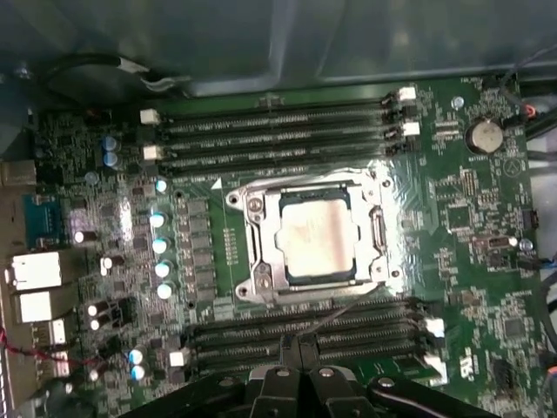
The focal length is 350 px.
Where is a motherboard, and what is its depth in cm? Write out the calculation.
Pixel: (227, 221)
Edge pixels: (79, 270), (535, 245)
Apparent span = sqrt((535 - 79)^2 + (270 - 245)^2) = 457 px
Actual span ≈ 28.2 cm
Depth = focal length * actual span / apparent span = 350 * 28.2 / 457 = 21.6 cm
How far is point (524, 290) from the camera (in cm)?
22.0
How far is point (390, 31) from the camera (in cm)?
15.7
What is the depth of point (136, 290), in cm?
20.6
